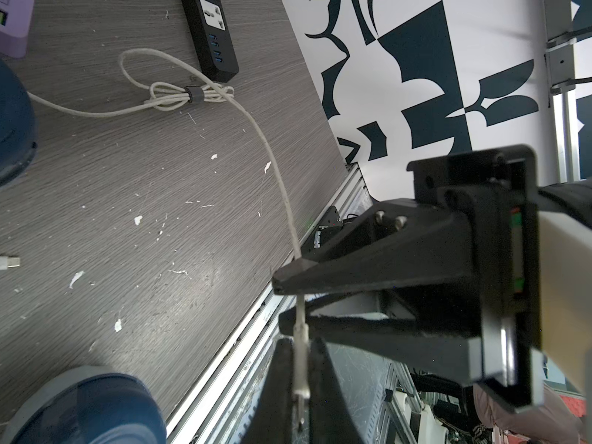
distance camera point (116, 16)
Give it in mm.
289
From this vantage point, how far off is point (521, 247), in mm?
93
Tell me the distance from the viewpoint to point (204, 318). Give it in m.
0.334
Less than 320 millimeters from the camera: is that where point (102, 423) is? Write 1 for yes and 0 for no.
1
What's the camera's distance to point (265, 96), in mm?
476
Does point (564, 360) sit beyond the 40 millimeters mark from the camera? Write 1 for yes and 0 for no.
1
